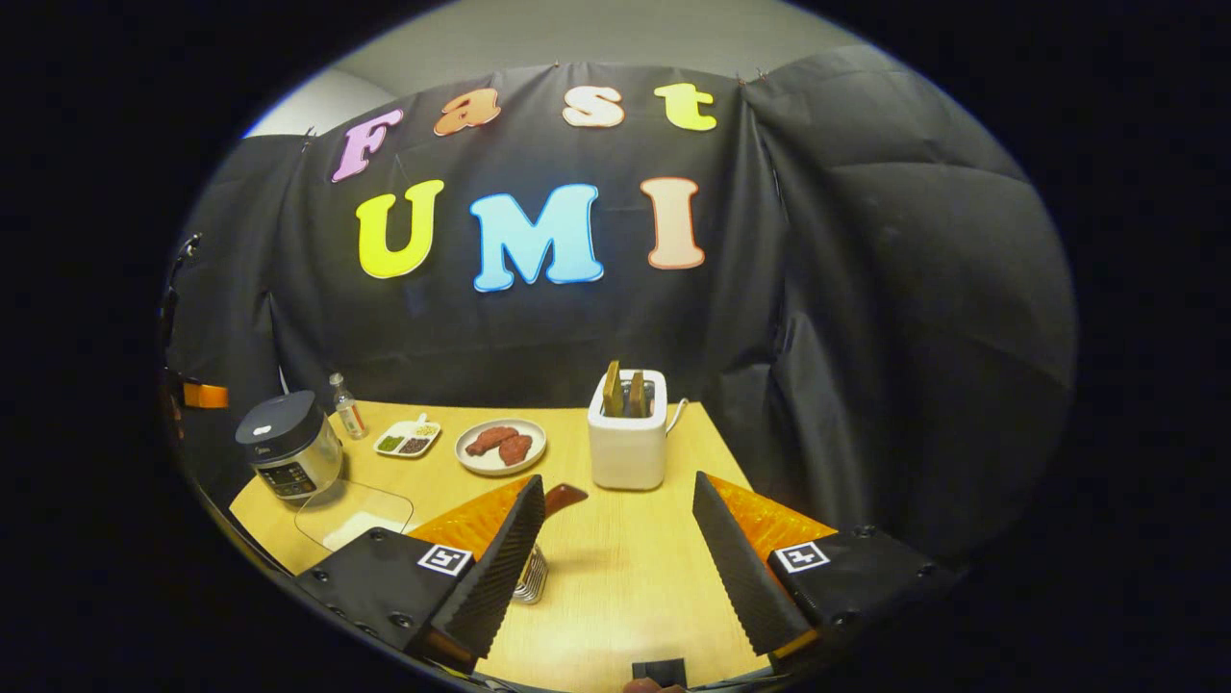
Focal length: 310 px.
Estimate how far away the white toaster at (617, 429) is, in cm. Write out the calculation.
True span ≈ 11.5 cm
Edge pixels: (589, 429), (665, 429)
Apparent span = 665 − 589 = 76 px
Distance = focal length × true span ÷ apparent span = 310 × 11.5 ÷ 76 = 46.9 cm
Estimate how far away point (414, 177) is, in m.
0.65
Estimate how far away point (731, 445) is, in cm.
89.4
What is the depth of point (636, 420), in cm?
44.7
